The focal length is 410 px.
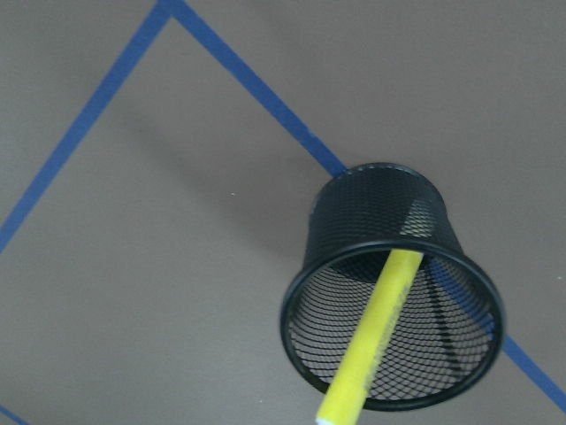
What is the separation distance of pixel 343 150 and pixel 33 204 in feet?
0.71

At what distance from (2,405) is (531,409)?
0.47 metres

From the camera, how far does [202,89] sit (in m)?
0.23

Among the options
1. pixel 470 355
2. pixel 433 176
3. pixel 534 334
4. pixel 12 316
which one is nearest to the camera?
pixel 470 355

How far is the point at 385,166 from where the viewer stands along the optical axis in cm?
23.7

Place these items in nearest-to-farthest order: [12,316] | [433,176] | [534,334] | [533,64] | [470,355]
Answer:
[470,355] < [533,64] < [433,176] < [534,334] < [12,316]

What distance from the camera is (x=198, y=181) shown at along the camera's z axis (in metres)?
0.26

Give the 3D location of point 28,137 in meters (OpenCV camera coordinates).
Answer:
(-0.164, -0.049, 0.264)

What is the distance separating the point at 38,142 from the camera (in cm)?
26.4

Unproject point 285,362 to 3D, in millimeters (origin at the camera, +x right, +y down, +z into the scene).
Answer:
(2, 115, 318)

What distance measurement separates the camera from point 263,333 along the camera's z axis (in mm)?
307

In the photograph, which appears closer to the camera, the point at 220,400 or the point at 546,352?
the point at 546,352

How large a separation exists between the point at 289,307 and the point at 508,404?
0.780ft

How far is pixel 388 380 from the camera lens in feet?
0.66

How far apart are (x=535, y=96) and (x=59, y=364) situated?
40.4 centimetres

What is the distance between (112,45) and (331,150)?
137 mm

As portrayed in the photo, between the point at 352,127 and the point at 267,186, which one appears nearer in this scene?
the point at 352,127

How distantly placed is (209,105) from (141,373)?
23.7cm

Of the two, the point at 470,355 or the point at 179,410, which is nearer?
the point at 470,355

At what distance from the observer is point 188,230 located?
277mm

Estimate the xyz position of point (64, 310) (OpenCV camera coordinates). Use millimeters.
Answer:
(-175, 76, 327)

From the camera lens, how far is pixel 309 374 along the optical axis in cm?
18.5

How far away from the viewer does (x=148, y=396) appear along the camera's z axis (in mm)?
358
